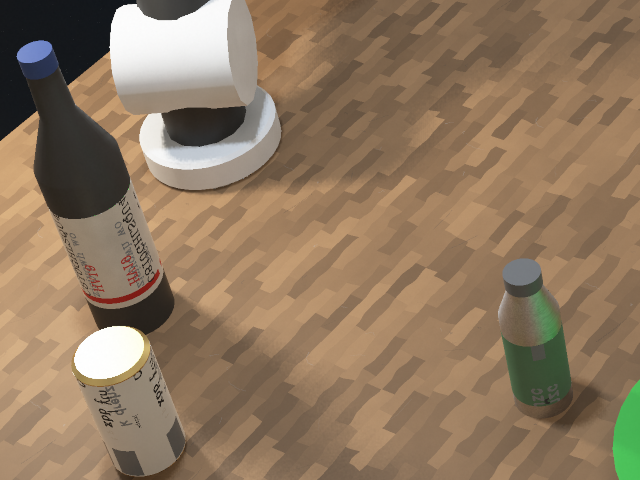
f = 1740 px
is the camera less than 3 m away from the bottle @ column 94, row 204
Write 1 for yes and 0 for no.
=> 1
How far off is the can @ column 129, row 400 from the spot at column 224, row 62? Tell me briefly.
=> About 0.38 m.
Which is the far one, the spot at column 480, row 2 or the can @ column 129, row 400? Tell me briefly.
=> The more distant is the spot at column 480, row 2.
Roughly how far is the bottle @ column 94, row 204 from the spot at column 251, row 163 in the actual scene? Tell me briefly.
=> It comes to 0.27 m.
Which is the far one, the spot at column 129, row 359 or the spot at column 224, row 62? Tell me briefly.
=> The spot at column 224, row 62 sits farther back.
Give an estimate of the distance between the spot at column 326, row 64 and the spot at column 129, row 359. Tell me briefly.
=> Approximately 0.55 m.
